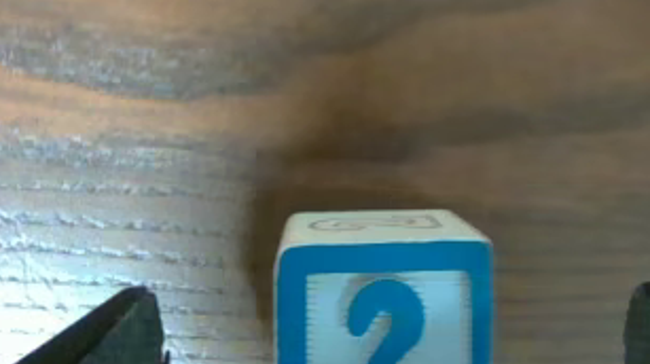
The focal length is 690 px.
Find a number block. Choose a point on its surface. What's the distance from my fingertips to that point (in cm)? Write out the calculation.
Where the fingertips would meet: pixel (383, 340), depth ≈ 9.5 cm
Number block: pixel (384, 303), depth ≈ 9.3 cm
Ahead = object depth - fingertip depth = 9.3 - 9.5 = -0.2 cm
Right of the fingertips ≈ 0.0 cm
Down from the fingertips ≈ -0.6 cm
Distance = sqrt(ahead^2 + right^2 + down^2) = sqrt((-0.2)^2 + 0.0^2 + (-0.6)^2) = 0.6 cm
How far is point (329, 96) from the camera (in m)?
0.124
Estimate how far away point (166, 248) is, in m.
0.120
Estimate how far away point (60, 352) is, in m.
0.075
